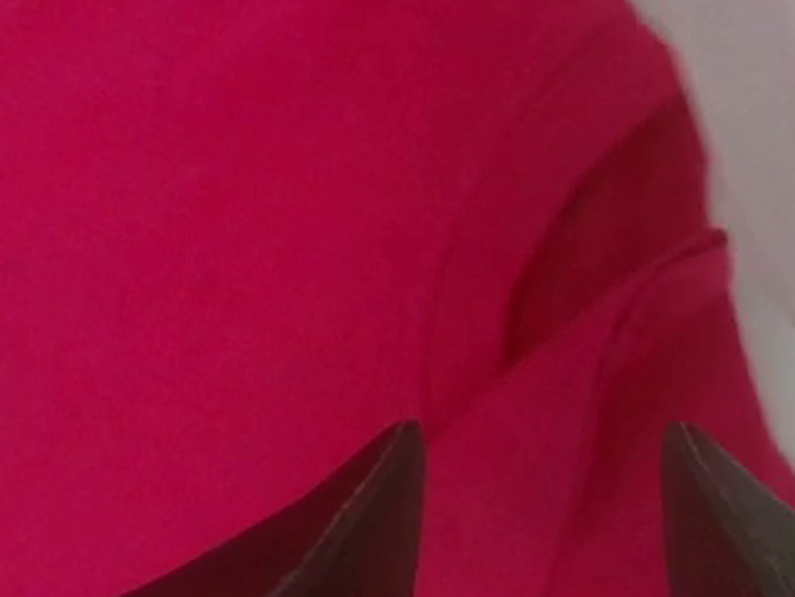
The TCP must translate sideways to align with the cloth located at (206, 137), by 0.080 metres left.
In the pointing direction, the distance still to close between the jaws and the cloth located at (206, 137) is 0.104 metres.
